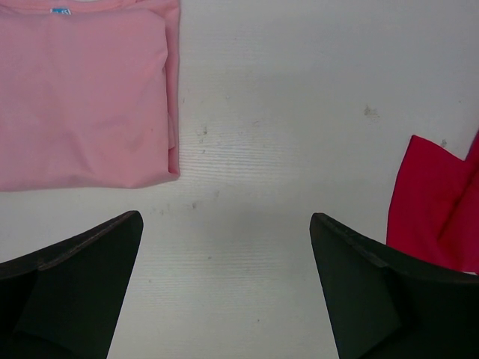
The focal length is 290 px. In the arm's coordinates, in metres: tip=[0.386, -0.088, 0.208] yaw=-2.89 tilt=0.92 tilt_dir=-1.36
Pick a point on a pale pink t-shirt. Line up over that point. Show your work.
Pale pink t-shirt: pixel (88, 72)
Where the gripper would land: (223, 205)
Gap right in the picture: about -0.146 m
Gap up in the picture: about 0.142 m
Picture right, in the arm's axes = (cos(yaw), sin(yaw)) = (cos(-2.89), sin(-2.89)) = (-0.969, -0.249)
Picture up, in the arm's axes = (-sin(yaw), cos(yaw)) = (0.249, -0.969)
Move = gap right * picture right + gap up * picture up = -0.146 * (-0.969, -0.249) + 0.142 * (0.249, -0.969) = (0.177, -0.101) m
New position = tip + move = (0.386, -0.088) + (0.177, -0.101) = (0.563, -0.189) m
Distance to move = sqrt(0.177^2 + (-0.101)^2) = 0.204 m
Lined up to begin with (within 0.02 m)? 0.204 >= 0.02, so no
